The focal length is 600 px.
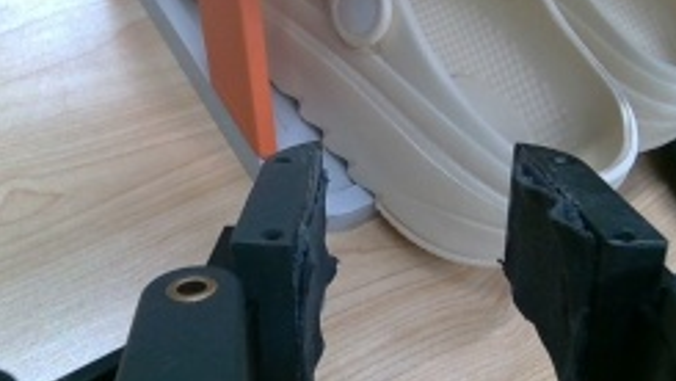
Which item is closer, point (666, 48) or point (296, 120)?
point (296, 120)

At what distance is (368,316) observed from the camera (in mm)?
204

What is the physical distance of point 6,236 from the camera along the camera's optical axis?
18.2cm

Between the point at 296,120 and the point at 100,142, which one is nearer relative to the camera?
the point at 100,142

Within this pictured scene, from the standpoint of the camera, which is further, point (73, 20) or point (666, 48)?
point (666, 48)

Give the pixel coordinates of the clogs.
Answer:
(437,31)

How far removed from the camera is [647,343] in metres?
0.076

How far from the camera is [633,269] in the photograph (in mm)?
75

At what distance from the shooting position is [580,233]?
0.080 m

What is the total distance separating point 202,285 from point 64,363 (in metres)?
0.113

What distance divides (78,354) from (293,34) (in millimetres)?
123

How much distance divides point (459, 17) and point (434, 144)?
0.260 ft

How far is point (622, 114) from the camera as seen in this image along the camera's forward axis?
0.203m

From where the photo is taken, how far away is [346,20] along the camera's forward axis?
193mm

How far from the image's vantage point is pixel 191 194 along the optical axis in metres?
0.209

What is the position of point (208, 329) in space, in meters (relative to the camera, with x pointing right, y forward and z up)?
(-0.014, 0.068, -0.016)

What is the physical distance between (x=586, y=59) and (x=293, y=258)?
0.572ft

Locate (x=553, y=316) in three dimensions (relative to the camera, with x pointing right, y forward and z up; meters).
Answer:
(0.032, 0.089, -0.019)
